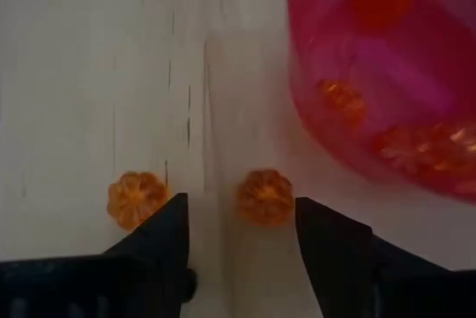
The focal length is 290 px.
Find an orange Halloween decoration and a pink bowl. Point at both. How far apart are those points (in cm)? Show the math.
Orange Halloween decoration: pixel (137, 194), depth: about 11.4 cm
Pink bowl: pixel (421, 69), depth: about 13.0 cm
Offset in the image plane: about 13.6 cm
Depth offset = 13.0 - 11.4 = 1.6 cm
Straight-line distance = sqrt(offset in the image plane^2 + depth offset^2) = sqrt(13.6^2 + 1.6^2) = 13.7 cm
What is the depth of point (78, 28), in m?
0.133
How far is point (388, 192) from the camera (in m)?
0.122
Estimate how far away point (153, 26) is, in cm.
13.4
